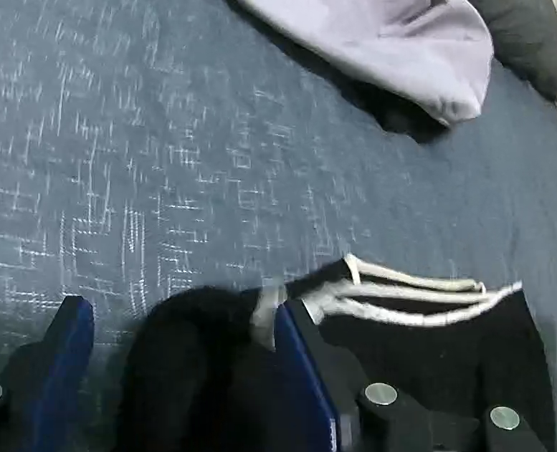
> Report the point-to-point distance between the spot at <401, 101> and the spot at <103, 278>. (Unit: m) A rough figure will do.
approx. 0.32 m
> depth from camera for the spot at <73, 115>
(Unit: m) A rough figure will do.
approx. 0.20 m
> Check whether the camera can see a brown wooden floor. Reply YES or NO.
NO
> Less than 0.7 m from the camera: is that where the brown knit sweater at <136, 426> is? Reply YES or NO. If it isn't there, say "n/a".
n/a
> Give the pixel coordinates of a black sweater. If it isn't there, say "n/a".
<432, 345>
